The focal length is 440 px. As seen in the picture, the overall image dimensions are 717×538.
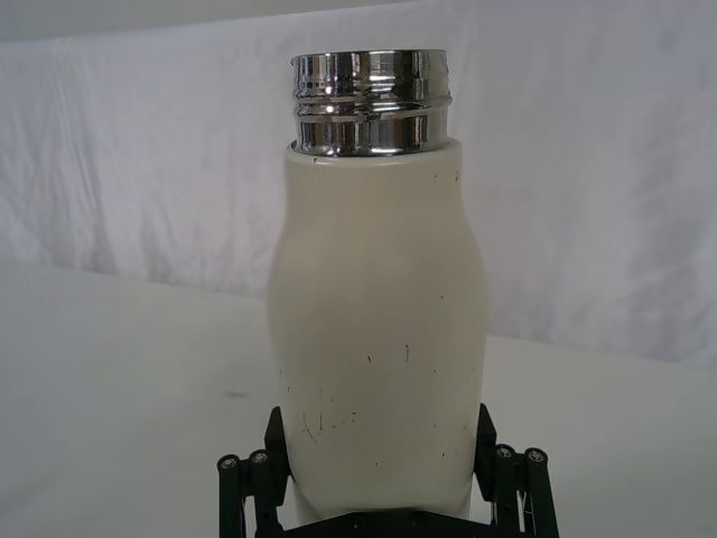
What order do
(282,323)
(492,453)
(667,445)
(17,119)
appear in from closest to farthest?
(282,323)
(492,453)
(667,445)
(17,119)

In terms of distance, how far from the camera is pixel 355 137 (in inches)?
4.17

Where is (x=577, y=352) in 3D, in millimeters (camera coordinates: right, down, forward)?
(202, 72, 411)

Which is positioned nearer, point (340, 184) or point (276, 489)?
point (340, 184)

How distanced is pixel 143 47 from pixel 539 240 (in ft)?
1.699

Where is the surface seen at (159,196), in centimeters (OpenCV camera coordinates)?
(-28.0, -11.0, 60.8)

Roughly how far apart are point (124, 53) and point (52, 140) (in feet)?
0.654

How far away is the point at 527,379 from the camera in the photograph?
37.5 cm

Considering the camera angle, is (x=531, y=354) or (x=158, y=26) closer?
(x=531, y=354)

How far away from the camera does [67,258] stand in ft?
2.377

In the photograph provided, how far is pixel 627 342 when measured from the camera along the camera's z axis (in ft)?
1.514

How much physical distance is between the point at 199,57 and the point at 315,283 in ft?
1.656

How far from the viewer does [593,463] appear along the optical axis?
288mm

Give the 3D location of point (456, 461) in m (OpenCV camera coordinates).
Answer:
(0.031, 0.060, 0.142)

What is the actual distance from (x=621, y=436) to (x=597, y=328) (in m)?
0.180

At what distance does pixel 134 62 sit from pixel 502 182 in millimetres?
470

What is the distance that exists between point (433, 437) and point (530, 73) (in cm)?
37.8

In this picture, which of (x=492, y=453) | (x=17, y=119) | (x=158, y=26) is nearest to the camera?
(x=492, y=453)

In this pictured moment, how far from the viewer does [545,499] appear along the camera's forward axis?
137mm

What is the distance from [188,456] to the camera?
301 millimetres

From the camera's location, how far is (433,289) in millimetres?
116

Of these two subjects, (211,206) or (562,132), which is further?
(211,206)

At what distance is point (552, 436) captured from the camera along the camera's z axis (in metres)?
0.312
